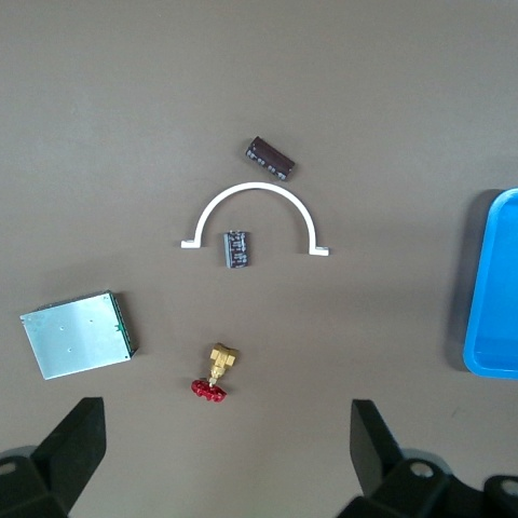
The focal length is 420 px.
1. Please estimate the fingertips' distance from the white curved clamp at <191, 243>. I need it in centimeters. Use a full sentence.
The white curved clamp at <191, 243> lies roughly 41.2 cm from the fingertips.
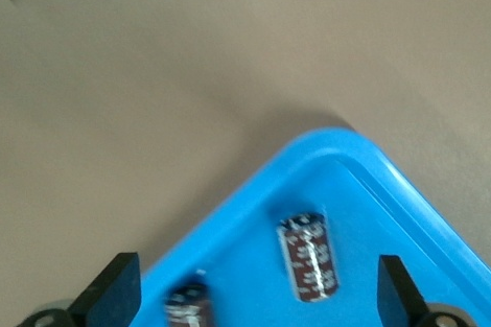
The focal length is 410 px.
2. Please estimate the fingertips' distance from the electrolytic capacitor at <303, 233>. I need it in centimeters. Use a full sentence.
The electrolytic capacitor at <303, 233> lies roughly 7.0 cm from the fingertips.
